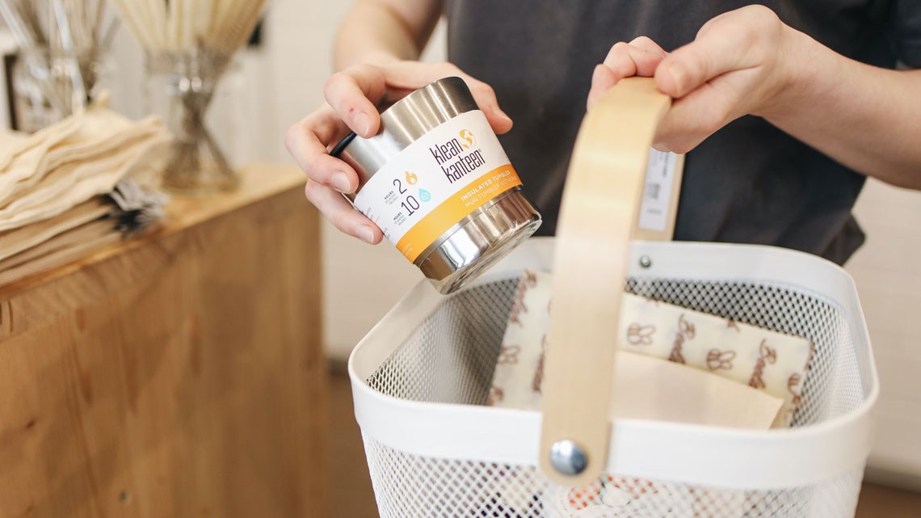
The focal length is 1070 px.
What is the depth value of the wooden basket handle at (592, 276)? 48.4 cm
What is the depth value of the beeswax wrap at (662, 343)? 71.9 cm
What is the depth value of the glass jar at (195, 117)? 104.8 cm
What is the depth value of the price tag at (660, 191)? 75.6 cm
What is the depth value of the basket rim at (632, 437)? 50.3 cm
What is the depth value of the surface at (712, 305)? 74.1 cm
